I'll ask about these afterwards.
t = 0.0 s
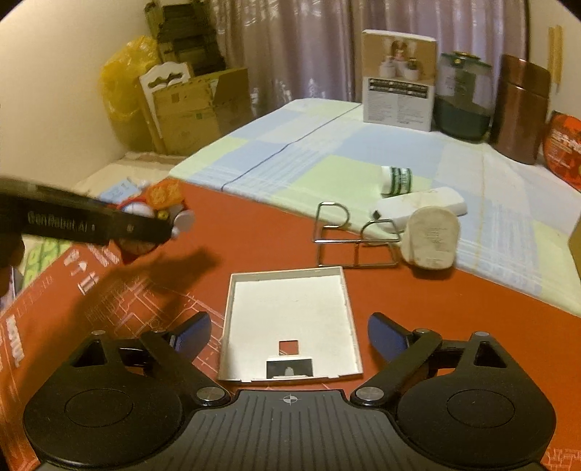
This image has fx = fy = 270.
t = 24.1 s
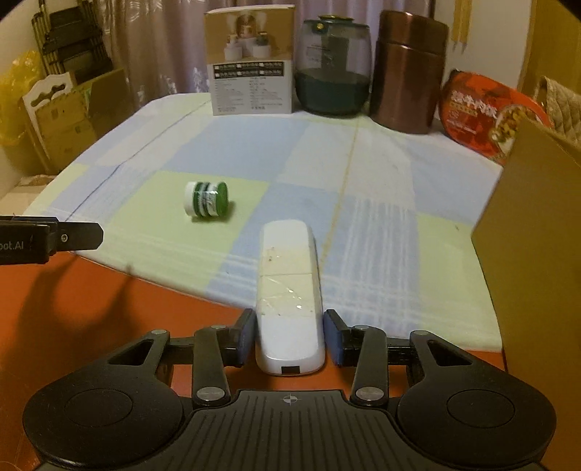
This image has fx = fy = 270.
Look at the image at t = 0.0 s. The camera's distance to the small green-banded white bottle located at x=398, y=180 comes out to 26.6 cm.
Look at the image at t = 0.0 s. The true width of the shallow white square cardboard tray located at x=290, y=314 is 9.1 cm.
